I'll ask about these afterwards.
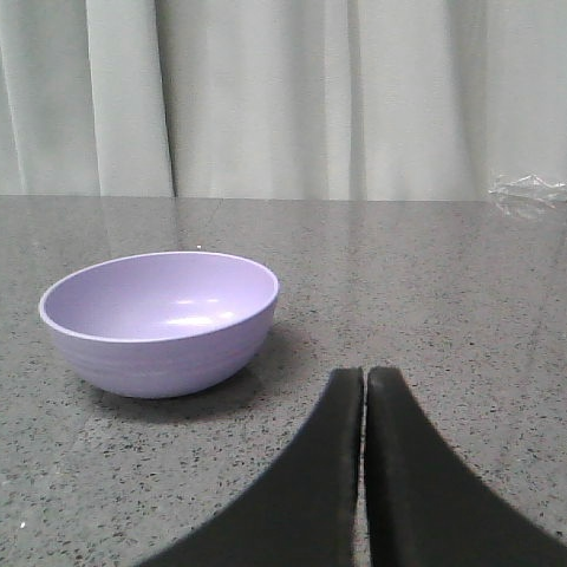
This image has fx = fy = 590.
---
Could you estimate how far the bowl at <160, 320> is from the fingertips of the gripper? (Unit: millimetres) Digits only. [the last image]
310
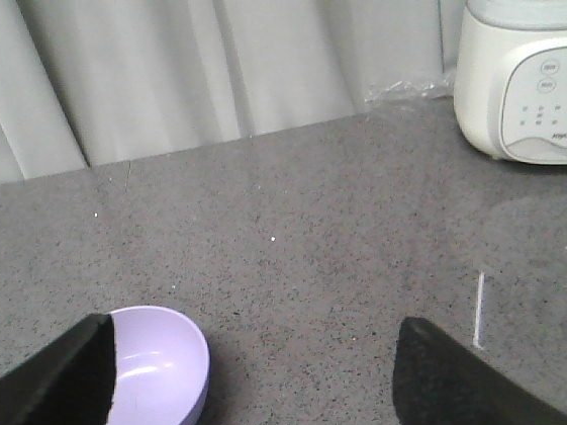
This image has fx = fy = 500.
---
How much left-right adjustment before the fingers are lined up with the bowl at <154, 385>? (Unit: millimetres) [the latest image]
left: 83
